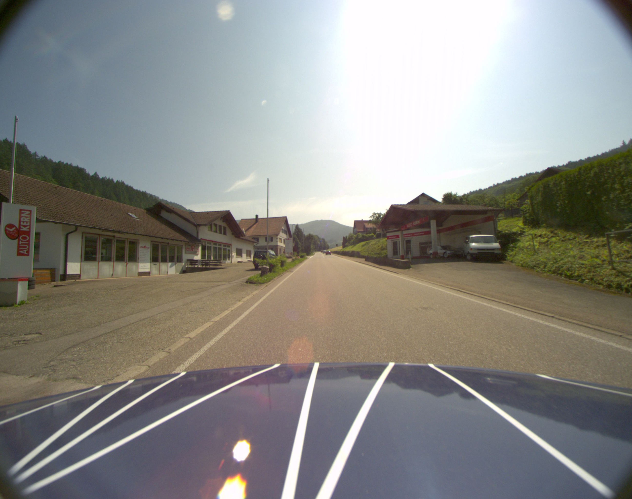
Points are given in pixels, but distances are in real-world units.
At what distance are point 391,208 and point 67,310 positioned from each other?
23846 mm

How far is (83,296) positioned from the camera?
374 inches

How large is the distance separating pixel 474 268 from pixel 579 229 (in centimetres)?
518

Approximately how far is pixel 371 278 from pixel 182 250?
20574mm

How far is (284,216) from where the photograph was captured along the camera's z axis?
63.1m

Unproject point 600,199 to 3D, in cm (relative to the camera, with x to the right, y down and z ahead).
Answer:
(1221, -224, 956)

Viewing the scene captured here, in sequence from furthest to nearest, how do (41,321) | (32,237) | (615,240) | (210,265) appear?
(210,265) → (615,240) → (32,237) → (41,321)

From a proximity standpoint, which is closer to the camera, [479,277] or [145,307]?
[145,307]

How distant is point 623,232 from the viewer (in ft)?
27.7

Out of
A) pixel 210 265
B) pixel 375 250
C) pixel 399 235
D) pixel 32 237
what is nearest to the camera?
pixel 32 237

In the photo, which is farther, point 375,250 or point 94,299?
point 375,250

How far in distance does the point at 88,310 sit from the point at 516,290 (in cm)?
1431

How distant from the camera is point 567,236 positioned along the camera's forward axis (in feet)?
39.2

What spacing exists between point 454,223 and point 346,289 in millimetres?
21793

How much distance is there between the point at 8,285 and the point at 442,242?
32634 mm

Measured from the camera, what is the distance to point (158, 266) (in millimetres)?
20334

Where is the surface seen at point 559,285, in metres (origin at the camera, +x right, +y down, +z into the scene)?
(9.21, 1.26, 8.42)

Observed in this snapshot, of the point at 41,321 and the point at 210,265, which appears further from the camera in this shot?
the point at 210,265

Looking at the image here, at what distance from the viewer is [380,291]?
856 centimetres

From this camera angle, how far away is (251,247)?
41.8 metres

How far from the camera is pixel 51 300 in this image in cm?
875

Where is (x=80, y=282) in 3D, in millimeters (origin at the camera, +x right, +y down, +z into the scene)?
(-14733, 1901, 13780)

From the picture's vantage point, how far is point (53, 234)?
44.0 feet
